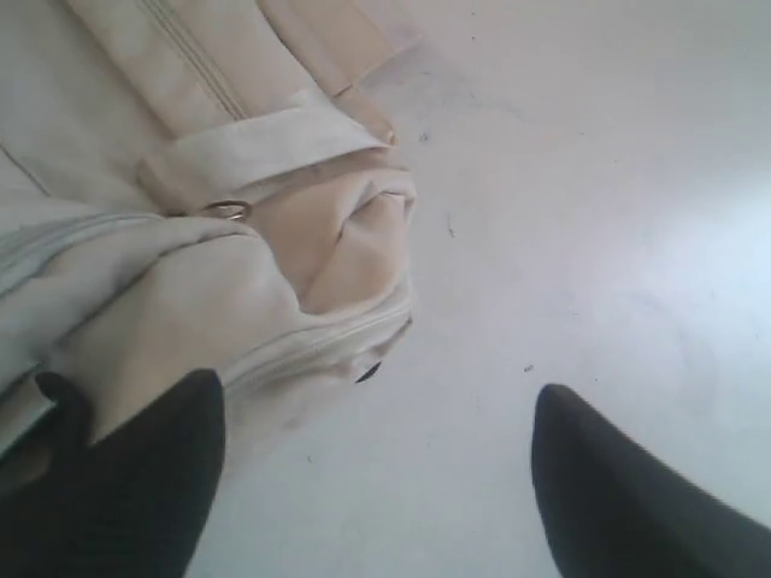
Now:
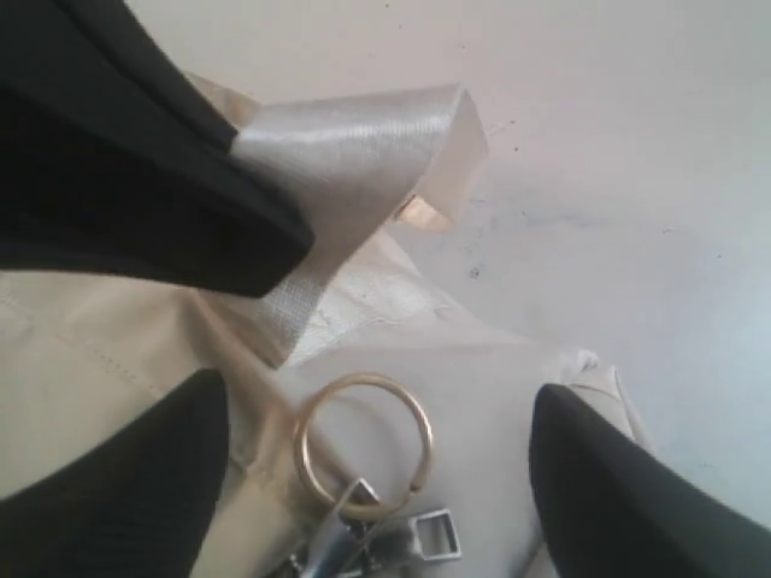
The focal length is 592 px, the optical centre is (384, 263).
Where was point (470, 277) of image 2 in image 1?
[420, 140]
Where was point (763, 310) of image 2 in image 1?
[641, 208]
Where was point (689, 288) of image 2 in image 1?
[591, 183]
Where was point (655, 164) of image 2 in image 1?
[580, 80]
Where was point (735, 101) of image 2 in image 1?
[647, 43]
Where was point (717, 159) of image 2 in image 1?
[626, 86]
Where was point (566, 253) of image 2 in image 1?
[501, 139]
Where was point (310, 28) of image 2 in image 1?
out of view
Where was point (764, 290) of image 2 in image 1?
[644, 194]
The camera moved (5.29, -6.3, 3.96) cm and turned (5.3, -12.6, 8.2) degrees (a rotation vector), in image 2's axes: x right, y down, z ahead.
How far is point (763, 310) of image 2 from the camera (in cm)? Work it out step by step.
Match in image 1: (641, 208)
Lens distortion: small
Corrected for the turn = (641, 208) rotated by (-5.3, 12.6, -8.2) degrees = (803, 209)
Shift in y = 209 - 310 = -101 px
Pixels from centre = 209 - 263 = -54 px
Depth = (focal length * move down - pixels from centre * move ahead) / shift = (592 * (-6.3) - (-54) * 3.96) / (-101) = (-3729.6 - (-213.84)) / (-101) = -3515.76 / (-101) = 34.8 cm
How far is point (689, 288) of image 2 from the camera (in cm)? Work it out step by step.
Match in image 1: (591, 183)
Lens distortion: small
Corrected for the turn = (591, 183) rotated by (-5.3, 12.6, -8.2) degrees = (737, 191)
Shift in y = 191 - 288 = -97 px
Pixels from centre = 191 - 263 = -72 px
Depth = (focal length * move down - pixels from centre * move ahead) / shift = (592 * (-6.3) - (-72) * 3.96) / (-97) = (-3729.6 - (-285.12)) / (-97) = -3444.48 / (-97) = 35.5 cm
